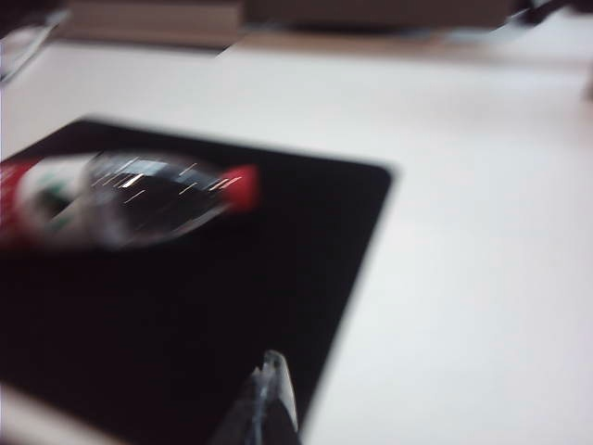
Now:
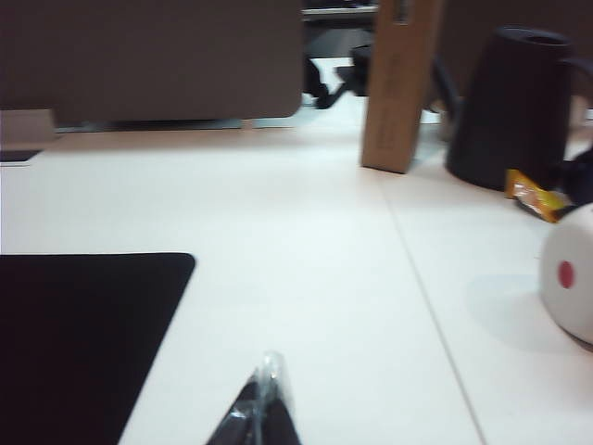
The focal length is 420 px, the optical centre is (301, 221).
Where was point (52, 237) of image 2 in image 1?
[248, 130]
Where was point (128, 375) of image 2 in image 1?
[332, 277]
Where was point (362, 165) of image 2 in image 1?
[588, 98]
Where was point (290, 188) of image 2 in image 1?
[495, 113]
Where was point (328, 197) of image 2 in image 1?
[545, 129]
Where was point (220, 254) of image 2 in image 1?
[416, 173]
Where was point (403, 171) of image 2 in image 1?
out of view
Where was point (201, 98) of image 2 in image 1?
[396, 0]
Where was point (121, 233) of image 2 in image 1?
[312, 135]
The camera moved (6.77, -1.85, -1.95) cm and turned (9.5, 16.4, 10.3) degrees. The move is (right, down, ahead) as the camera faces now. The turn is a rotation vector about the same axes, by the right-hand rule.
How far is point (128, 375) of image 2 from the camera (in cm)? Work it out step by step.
Same point in image 1: (332, 277)
Lens distortion: small
With the camera's turn undone = (332, 277) rotated by (-9.5, -16.4, -10.3) degrees = (226, 356)
Parallax in x = 226 − 128 = 98 px
Pixels from centre = 226 − 301 = -75 px
Depth = (focal length × move right − pixels from centre × move ahead) / parallax = (420 × 6.77 − (-75) × (-1.95)) / 98 = (2843.4 − 146.25) / 98 = 2697.15 / 98 = 27.5 cm
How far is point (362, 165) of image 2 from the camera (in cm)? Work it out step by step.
Same point in image 1: (588, 98)
Lens distortion: small
With the camera's turn undone = (588, 98) rotated by (-9.5, -16.4, -10.3) degrees = (415, 150)
Parallax in x = 415 − 362 = 53 px
Pixels from centre = 415 − 301 = 114 px
Depth = (focal length × move right − pixels from centre × move ahead) / parallax = (420 × 6.77 − 114 × (-1.95)) / 53 = (2843.4 − (-222.3)) / 53 = 3065.7 / 53 = 57.8 cm
